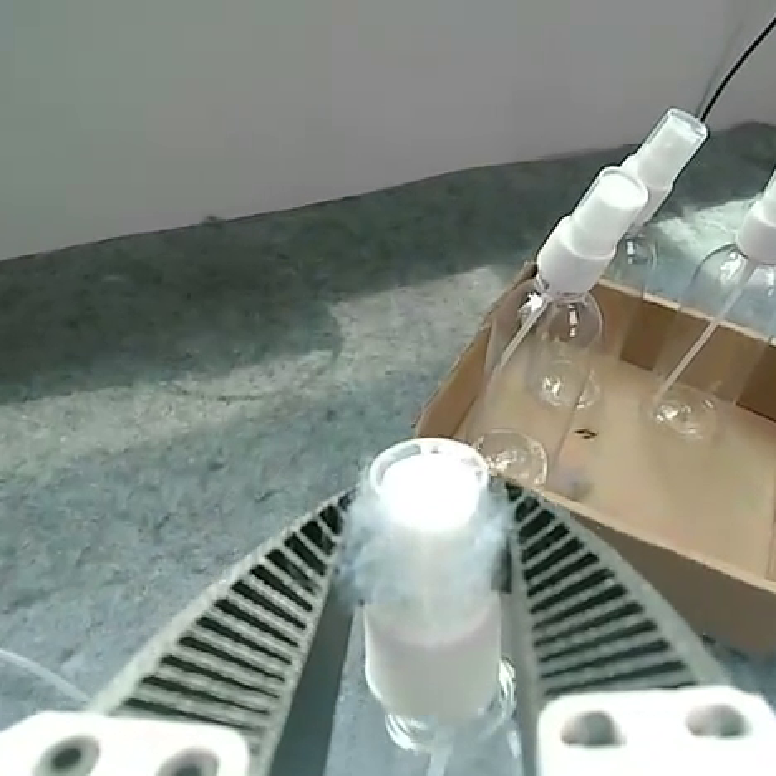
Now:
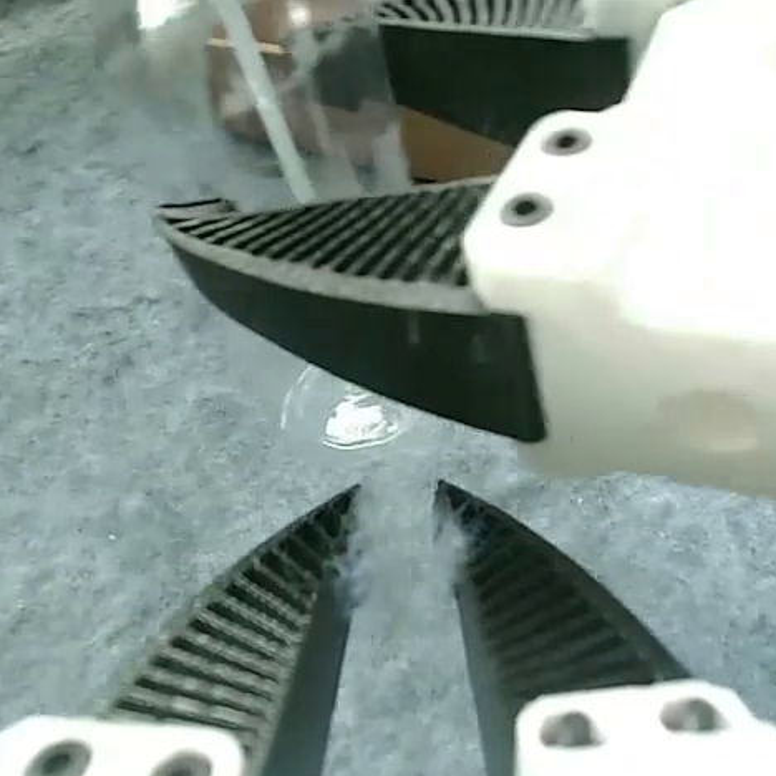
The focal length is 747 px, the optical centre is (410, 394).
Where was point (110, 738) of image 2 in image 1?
on the gripper
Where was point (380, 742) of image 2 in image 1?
out of view
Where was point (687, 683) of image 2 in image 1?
on the gripper
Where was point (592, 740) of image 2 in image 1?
on the gripper
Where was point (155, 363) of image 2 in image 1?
hidden
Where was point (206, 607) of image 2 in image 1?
on the gripper
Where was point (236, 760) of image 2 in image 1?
on the gripper
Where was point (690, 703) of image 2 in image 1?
on the gripper
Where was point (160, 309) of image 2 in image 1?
hidden
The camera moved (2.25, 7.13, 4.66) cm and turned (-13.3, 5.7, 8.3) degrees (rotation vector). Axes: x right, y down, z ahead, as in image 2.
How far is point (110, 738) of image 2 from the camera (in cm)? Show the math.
Match in image 1: it moves with the camera, so can't triangulate
Depth ≈ 7.4 cm
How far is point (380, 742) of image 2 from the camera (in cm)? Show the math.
Match in image 1: out of view, so can't triangulate
Depth ≈ 17.0 cm
